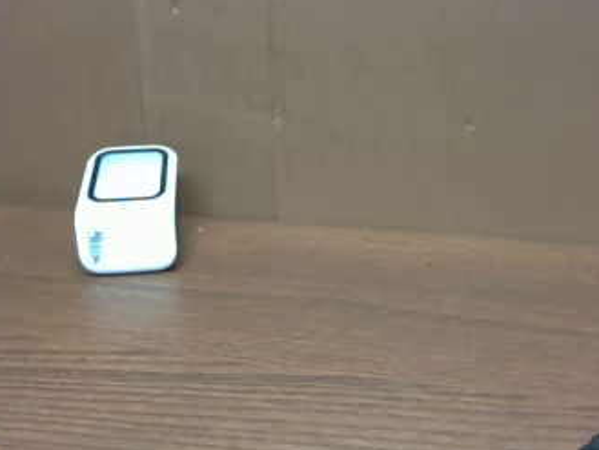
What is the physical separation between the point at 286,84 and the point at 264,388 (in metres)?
0.326

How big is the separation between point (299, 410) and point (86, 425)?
13.4cm

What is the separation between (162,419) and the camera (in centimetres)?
36.9

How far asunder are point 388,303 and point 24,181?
0.486 metres

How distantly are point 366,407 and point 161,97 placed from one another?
1.348ft

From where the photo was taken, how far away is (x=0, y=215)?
2.265 ft

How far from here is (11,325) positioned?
1.549ft

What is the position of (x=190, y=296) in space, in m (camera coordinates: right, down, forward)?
(-0.095, 0.062, 0.512)

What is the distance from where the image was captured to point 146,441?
0.350 meters

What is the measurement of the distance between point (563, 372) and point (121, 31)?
0.523 m

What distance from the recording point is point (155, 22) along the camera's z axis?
1.994 ft

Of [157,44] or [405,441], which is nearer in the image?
[405,441]

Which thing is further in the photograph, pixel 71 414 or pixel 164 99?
pixel 164 99

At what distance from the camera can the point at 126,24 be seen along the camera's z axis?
2.021 feet

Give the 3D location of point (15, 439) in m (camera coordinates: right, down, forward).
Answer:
(-0.173, 0.131, 0.353)

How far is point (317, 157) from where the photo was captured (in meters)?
0.624

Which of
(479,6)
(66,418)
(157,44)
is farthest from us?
(157,44)

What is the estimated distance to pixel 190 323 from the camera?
47.2 cm

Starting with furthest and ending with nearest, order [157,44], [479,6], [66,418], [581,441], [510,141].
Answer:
1. [157,44]
2. [510,141]
3. [479,6]
4. [66,418]
5. [581,441]

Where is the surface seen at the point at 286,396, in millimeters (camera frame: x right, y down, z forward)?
(-8, 113, 388)

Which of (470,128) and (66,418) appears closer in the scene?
(66,418)

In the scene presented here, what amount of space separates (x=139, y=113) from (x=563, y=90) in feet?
1.413

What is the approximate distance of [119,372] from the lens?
1.353 ft
